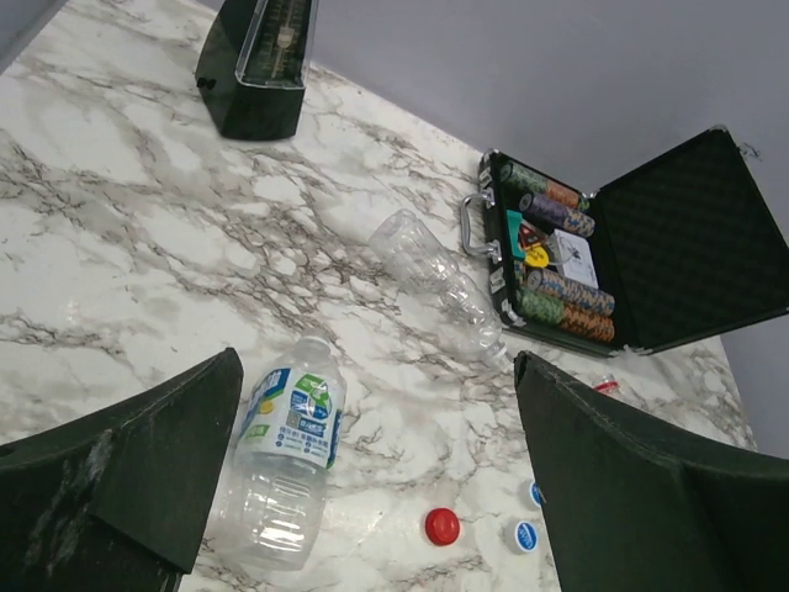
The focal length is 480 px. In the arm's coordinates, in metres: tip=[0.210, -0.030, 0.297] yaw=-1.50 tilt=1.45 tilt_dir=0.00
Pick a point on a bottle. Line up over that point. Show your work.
Bottle: at (286, 450)
Going straight down, the gripper lands at: (202, 504)
Offset right in the picture ~ 0.042 m
Offset up in the picture ~ 0.031 m
Picture right, in the arm's axes = (cos(yaw), sin(yaw)) = (cos(-1.50), sin(-1.50)) = (0.071, -0.997)
Picture up, in the arm's axes = (-sin(yaw), cos(yaw)) = (0.997, 0.071)
Move = offset right * picture right + offset up * picture up = 0.042 * (0.071, -0.997) + 0.031 * (0.997, 0.071) = (0.034, -0.040) m
New position = tip + move = (0.210, -0.030) + (0.034, -0.040) = (0.244, -0.070) m
Distance to move = sqrt(0.034**2 + (-0.040)**2) = 0.052 m
Lined up already (within 0.02 m)? 0.052 >= 0.02, so no
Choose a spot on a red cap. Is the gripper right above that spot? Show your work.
Red cap: at (441, 524)
Going straight down, the gripper lands at: (202, 504)
Offset right in the picture ~ 0.208 m
Offset up in the picture ~ -0.003 m
Picture right, in the arm's axes = (cos(yaw), sin(yaw)) = (cos(-1.50), sin(-1.50)) = (0.071, -0.997)
Picture up, in the arm's axes = (-sin(yaw), cos(yaw)) = (0.997, 0.071)
Move = offset right * picture right + offset up * picture up = 0.208 * (0.071, -0.997) + (-0.003) * (0.997, 0.071) = (0.012, -0.208) m
New position = tip + move = (0.210, -0.030) + (0.012, -0.208) = (0.222, -0.238) m
Distance to move = sqrt(0.012**2 + (-0.208)**2) = 0.208 m
Lined up (within 0.02 m)? 0.208 >= 0.02, so no
